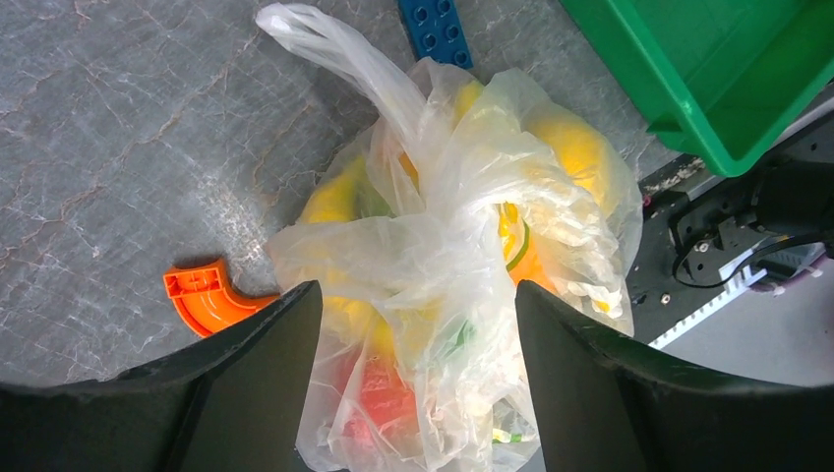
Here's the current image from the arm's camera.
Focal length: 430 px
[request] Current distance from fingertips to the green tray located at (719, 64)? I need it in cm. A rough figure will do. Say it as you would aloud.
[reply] Thirty-four centimetres.
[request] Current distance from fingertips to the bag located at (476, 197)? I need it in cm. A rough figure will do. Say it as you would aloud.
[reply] Five centimetres.
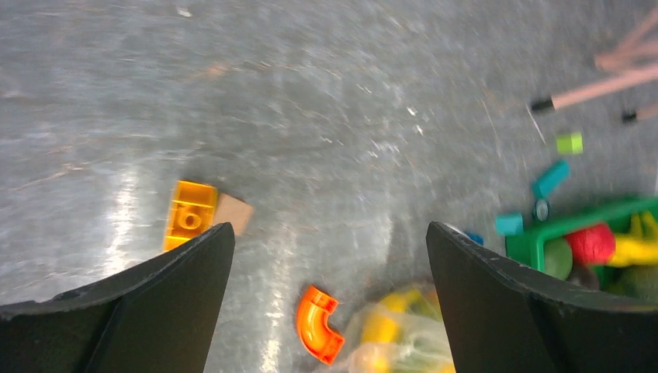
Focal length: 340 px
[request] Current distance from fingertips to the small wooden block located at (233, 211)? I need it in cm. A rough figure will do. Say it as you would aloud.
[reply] Eighteen centimetres.
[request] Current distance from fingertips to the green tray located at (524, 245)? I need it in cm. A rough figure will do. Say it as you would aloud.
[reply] Forty-one centimetres.
